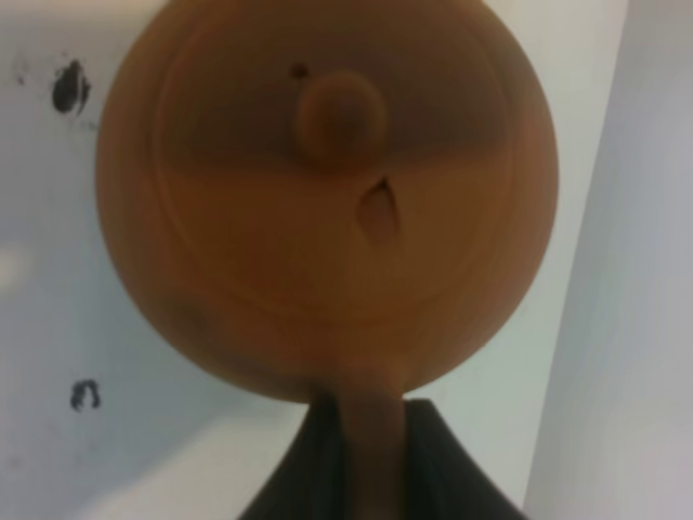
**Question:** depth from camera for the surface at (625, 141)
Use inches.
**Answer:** Depth: 16.4 inches.

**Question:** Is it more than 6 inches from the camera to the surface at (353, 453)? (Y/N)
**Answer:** N.

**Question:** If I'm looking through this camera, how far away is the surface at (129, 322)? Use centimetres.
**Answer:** Roughly 19.0 centimetres.

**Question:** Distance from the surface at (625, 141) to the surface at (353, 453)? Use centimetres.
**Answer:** 37.4 centimetres or so.

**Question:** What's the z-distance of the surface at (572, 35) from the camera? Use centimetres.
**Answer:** Looks like 35.0 centimetres.

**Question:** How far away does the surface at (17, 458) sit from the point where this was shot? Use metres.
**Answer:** Around 0.177 metres.

